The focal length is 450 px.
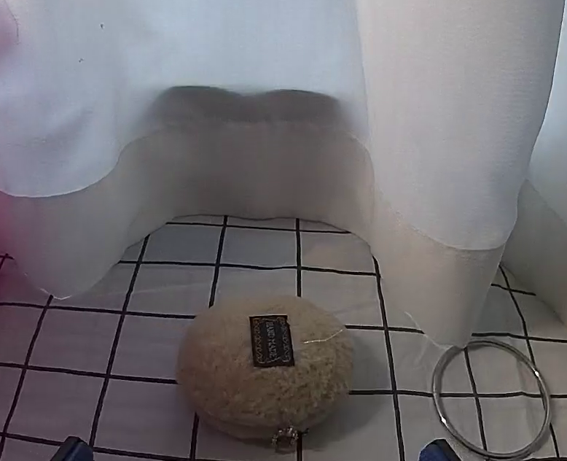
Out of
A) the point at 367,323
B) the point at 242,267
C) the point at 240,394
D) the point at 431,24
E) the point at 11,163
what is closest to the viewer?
the point at 431,24

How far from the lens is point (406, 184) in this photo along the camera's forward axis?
0.189 meters

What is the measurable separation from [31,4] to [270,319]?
16.3 centimetres

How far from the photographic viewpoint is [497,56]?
0.131m

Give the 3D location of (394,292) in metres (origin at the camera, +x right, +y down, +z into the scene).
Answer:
(0.063, 0.034, 0.248)

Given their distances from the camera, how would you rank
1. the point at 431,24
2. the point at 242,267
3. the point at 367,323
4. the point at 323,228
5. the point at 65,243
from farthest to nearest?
1. the point at 323,228
2. the point at 242,267
3. the point at 367,323
4. the point at 65,243
5. the point at 431,24

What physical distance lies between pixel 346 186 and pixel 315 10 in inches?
4.33

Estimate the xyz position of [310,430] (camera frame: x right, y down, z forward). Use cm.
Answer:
(1.3, 9.0, 18.8)

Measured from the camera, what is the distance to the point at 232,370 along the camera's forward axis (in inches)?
6.51

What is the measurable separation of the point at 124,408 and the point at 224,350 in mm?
64

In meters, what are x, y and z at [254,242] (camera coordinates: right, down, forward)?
(-0.018, 0.007, 0.278)

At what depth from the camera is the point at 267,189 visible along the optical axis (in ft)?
0.936

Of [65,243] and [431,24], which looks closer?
[431,24]

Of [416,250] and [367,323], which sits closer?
[416,250]

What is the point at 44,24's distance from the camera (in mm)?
146

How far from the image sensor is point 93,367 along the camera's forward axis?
0.662ft

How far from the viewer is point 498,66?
0.437ft

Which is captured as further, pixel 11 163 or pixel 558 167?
pixel 558 167

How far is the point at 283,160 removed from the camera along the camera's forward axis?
0.273m

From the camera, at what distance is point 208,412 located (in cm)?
16.7

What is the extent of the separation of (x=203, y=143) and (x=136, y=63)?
0.066 metres

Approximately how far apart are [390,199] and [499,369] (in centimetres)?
11.6

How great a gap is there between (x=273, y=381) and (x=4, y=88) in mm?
171
